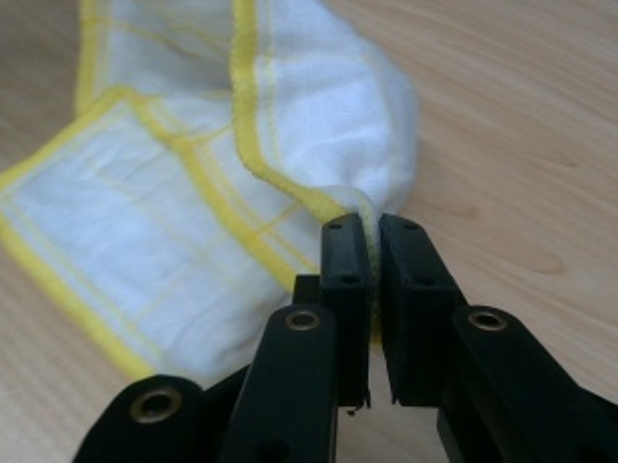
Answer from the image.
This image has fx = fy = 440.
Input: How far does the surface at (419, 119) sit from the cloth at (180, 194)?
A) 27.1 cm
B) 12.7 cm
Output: B
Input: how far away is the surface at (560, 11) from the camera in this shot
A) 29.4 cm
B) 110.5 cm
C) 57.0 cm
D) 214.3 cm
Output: A
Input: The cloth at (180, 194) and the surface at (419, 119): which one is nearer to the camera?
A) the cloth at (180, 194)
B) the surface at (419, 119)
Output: A
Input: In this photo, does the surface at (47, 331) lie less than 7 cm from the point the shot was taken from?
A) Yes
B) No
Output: B
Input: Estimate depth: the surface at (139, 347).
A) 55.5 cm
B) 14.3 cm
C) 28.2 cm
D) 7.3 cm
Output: B
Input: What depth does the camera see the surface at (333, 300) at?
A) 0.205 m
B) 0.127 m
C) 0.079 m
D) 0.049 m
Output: C
